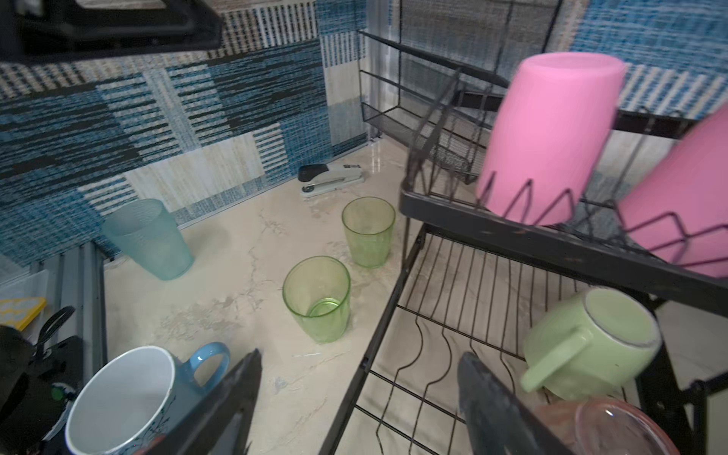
Query: Seen from the reverse side of a transparent slide of this photo, which side of the pink cup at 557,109 is the blue glazed handled mug at 145,391 on: right or left?
Result: right
Query: Which edge of the image, right or left, is the gripper closer to than the green mug at 595,340 is?
Result: left
Query: If the robot finishes with the blue glazed handled mug at 145,391 and moves on to the pink cup, is its sideways motion in the image to the left or right?
Result: right
Query: To focus on the pink cup instead of the blue glazed handled mug at 145,391, should a photographer set the lens nearer or farther?
Result: nearer
Query: If the pink cup were picked up and set down right beside the blue glazed handled mug at 145,391, would it have moved mostly away from the camera or toward the camera?
Result: away from the camera
